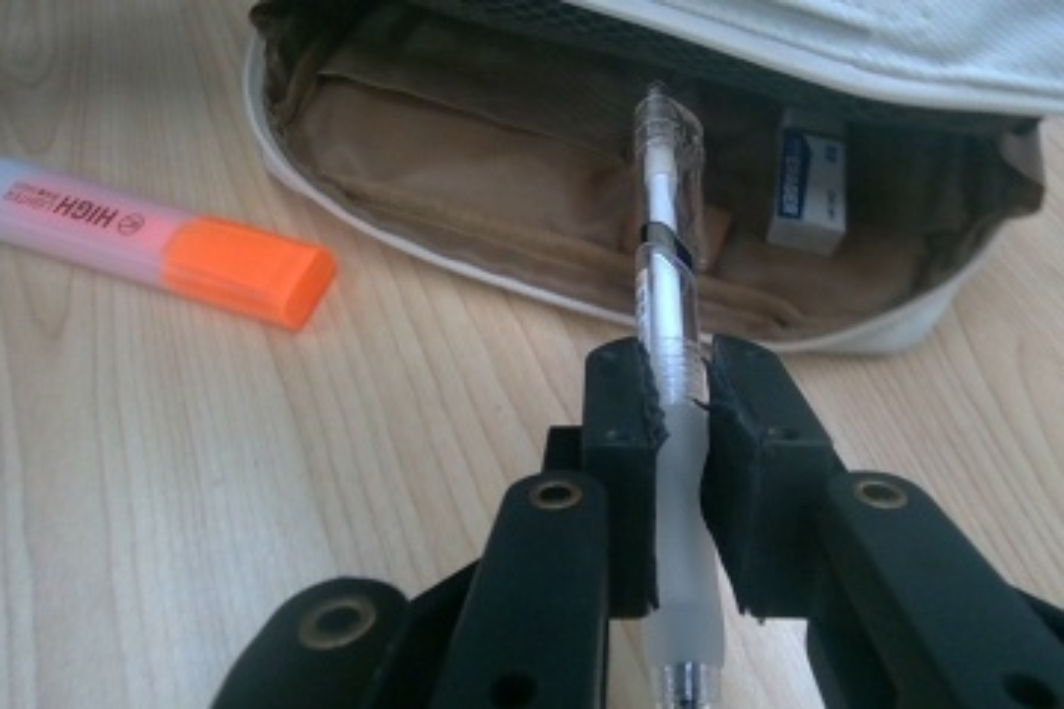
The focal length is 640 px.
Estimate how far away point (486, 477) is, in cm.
15.5
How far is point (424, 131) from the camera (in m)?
0.20
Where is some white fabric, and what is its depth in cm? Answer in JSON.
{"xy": [1027, 57], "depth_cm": 10.6}
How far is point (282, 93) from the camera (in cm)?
19.9
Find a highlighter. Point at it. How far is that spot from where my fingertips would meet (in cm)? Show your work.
Where the fingertips would meet: pixel (670, 391), depth ≈ 11.2 cm
Highlighter: pixel (208, 258), depth ≈ 17.5 cm
Forward = object depth − fingertip depth = 17.5 − 11.2 = 6.3 cm
Right of the fingertips ≈ -12.1 cm
Down from the fingertips ≈ -3.3 cm
Total distance = √(forward² + right² + down²) = √(6.3² + (-12.1)² + (-3.3)²) = 14.0 cm
